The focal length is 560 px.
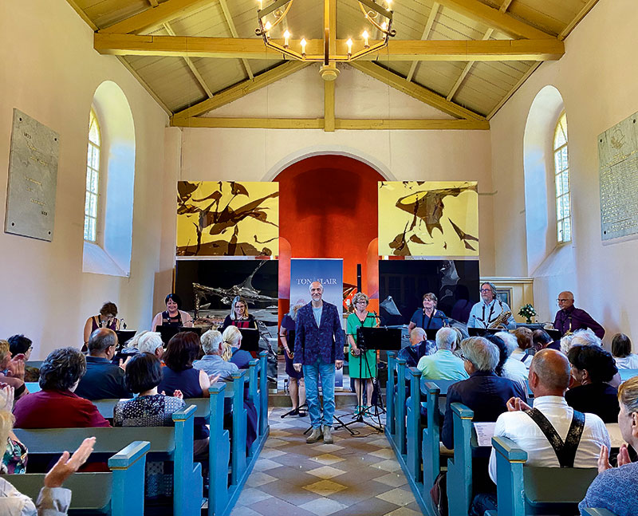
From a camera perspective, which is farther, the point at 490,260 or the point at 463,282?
the point at 490,260

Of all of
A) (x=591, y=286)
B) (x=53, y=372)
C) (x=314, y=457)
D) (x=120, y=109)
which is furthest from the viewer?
(x=120, y=109)

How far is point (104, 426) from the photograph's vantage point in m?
2.51

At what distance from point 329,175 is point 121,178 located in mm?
5879

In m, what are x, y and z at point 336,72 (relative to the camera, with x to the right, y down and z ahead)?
(0.23, -2.40, 7.25)

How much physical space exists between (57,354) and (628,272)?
5.45 m

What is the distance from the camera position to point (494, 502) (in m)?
2.38

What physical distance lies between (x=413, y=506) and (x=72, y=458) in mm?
2539

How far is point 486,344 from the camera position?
2.82 meters

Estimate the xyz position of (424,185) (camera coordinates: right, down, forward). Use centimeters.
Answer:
(170, -117, 902)

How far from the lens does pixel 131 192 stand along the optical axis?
847 centimetres

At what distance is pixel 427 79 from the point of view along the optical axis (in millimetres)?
10086

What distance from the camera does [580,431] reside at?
2.03 metres

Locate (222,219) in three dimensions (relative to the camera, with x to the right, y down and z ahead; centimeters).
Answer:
(-159, -63, 916)

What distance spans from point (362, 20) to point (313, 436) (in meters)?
7.13

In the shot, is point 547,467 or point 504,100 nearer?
point 547,467

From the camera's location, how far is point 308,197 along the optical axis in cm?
1332

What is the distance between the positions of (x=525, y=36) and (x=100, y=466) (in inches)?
279

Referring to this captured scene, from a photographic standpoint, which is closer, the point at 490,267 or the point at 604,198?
the point at 604,198

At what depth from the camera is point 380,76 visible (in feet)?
34.0

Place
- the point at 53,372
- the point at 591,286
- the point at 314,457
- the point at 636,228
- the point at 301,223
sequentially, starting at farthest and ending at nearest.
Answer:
the point at 301,223, the point at 591,286, the point at 636,228, the point at 314,457, the point at 53,372

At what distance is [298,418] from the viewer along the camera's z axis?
19.6 ft

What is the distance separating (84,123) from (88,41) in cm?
101
